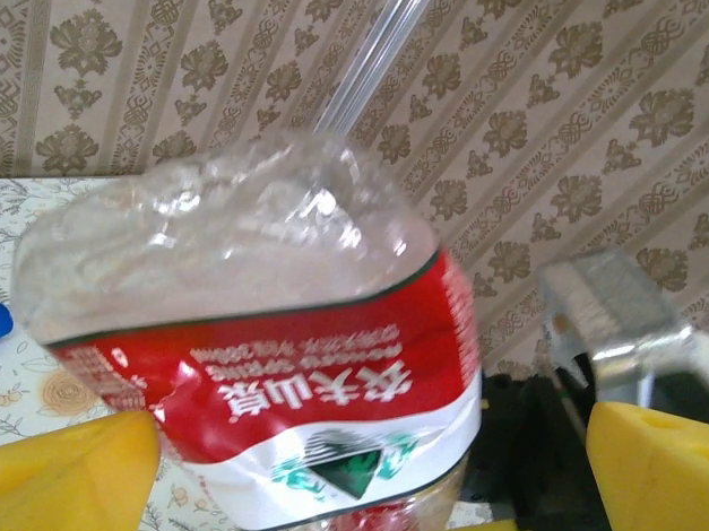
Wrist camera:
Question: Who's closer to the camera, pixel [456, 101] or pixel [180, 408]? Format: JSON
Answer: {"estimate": "pixel [180, 408]"}

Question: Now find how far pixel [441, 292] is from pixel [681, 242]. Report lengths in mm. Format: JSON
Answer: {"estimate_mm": 614}

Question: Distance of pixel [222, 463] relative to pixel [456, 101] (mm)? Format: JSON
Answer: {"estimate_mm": 684}

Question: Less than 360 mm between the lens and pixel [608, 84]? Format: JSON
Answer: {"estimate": false}

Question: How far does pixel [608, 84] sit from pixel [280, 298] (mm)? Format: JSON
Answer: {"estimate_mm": 639}

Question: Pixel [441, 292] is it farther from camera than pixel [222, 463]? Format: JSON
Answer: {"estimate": false}

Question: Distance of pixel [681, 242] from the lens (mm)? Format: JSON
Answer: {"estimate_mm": 543}

